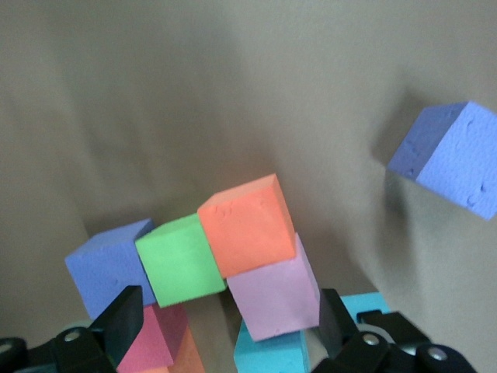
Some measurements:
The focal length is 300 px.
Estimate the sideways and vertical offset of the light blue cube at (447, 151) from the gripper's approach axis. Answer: 14.2cm to the right, 8.4cm up
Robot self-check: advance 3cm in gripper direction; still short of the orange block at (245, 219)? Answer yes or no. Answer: Yes
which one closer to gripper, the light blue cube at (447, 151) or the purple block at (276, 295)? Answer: The purple block
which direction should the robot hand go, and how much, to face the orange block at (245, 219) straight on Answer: 0.6cm to the right, 3.4cm up
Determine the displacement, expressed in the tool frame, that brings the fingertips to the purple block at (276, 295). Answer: 3.0cm to the right, 2.7cm down, 6.9cm forward
